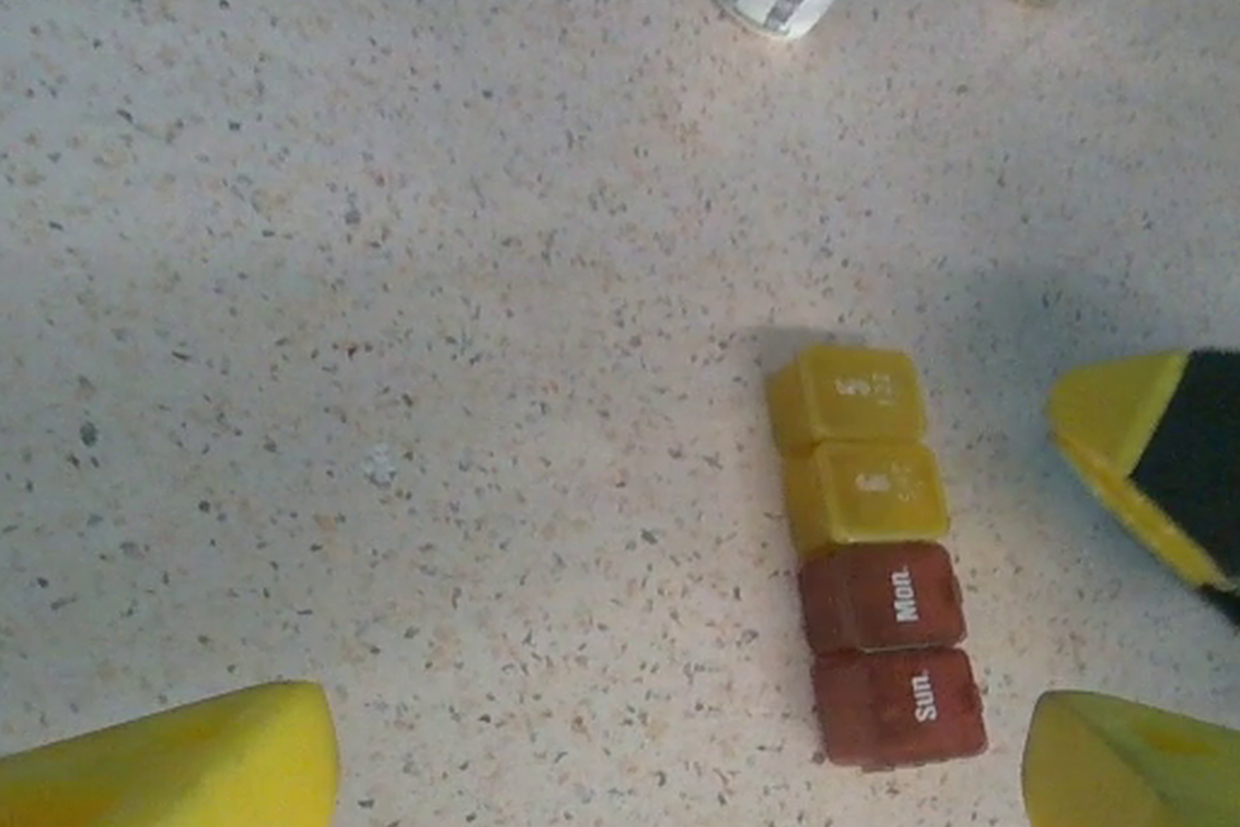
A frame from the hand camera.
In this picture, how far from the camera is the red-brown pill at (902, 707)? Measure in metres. approximately 0.240 m
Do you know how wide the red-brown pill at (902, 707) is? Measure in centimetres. approximately 2.8 cm
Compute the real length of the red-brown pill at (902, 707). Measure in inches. approximately 1.6 in
